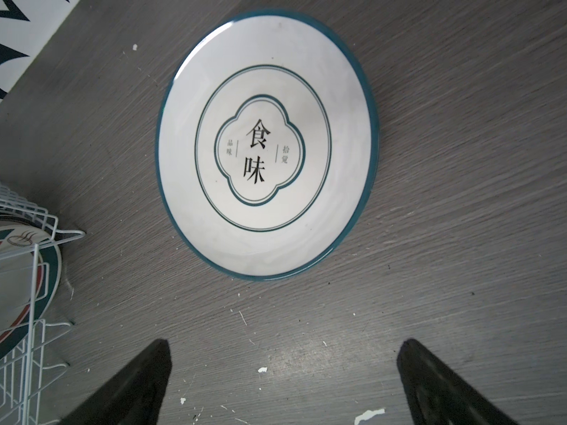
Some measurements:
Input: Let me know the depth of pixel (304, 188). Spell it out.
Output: twenty-one centimetres
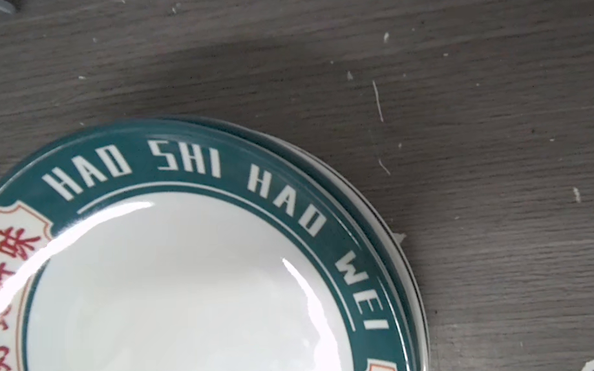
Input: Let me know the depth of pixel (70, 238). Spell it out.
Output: seventeen centimetres
